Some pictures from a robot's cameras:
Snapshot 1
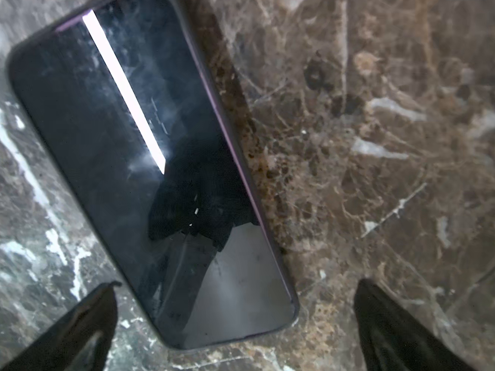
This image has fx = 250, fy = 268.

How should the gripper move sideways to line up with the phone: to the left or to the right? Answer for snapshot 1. left
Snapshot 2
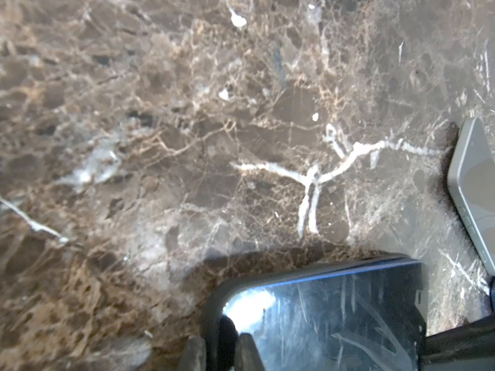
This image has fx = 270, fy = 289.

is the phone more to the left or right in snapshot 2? right
